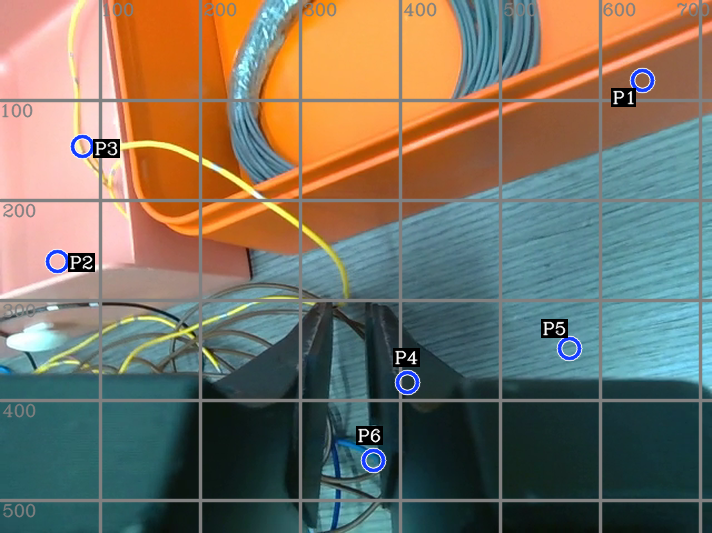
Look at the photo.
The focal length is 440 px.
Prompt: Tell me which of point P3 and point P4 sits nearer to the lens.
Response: Point P4.

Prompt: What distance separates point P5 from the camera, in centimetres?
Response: 13.0 cm.

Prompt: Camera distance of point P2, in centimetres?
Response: 23.9 cm.

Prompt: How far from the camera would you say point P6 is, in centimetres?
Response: 15.1 cm.

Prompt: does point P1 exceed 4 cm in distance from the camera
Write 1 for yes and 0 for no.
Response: 1

